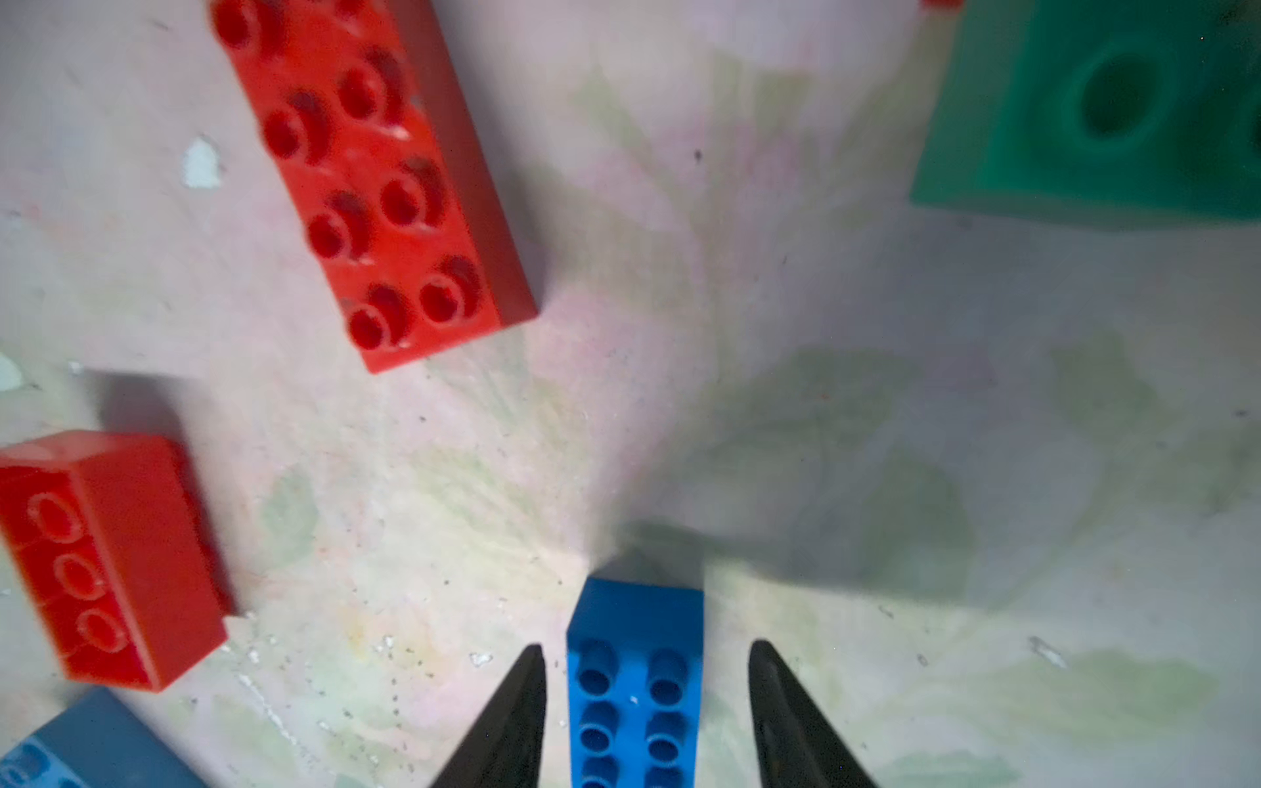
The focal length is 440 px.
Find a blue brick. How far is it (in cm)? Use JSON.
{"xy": [634, 682], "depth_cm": 9.9}
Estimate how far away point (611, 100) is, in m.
0.09
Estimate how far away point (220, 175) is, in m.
0.10
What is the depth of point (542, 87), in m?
0.09
